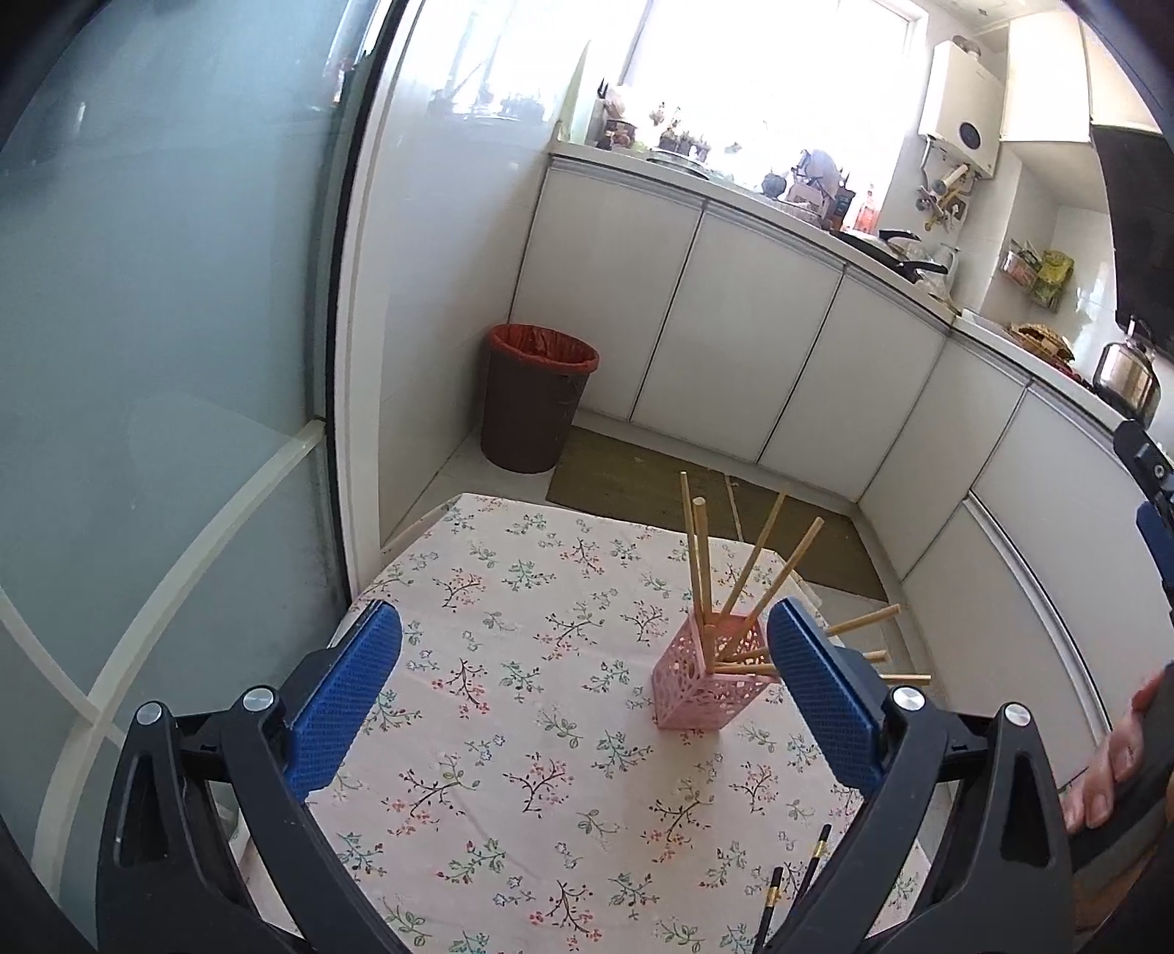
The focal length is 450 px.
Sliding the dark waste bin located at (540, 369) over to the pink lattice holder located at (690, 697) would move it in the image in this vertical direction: down.
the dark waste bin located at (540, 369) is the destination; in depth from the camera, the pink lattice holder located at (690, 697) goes farther
